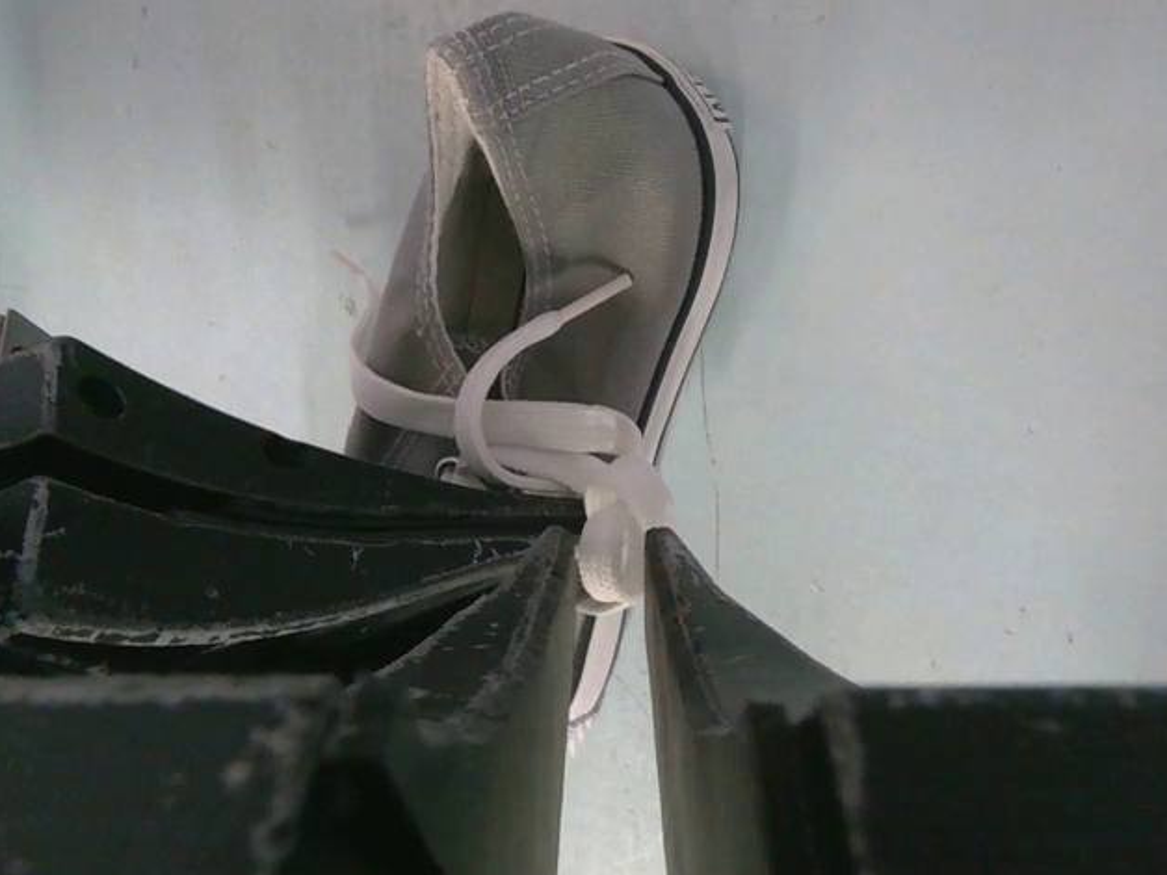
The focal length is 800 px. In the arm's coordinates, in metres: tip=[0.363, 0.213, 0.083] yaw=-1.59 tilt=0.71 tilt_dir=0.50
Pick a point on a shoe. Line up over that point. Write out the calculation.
Shoe: at (539, 314)
Going straight down, the gripper lands at: (716, 440)
Offset right in the image ≈ -0.031 m
Offset up in the image ≈ 0.037 m
Image right, in the arm's axes = (cos(yaw), sin(yaw)) = (cos(-1.59), sin(-1.59)) = (-0.019, -1.000)
Image up, in the arm's axes = (-sin(yaw), cos(yaw)) = (1.000, -0.019)
Move = offset right * image right + offset up * image up = -0.031 * (-0.019, -1.000) + 0.037 * (1.000, -0.019) = (0.038, 0.030) m
New position = tip + move = (0.363, 0.213) + (0.038, 0.030) = (0.401, 0.243) m
Distance to move = sqrt(0.038^2 + 0.030^2) = 0.048 m
Lined up before moving (within 0.02 m)? 0.048 >= 0.02, so no
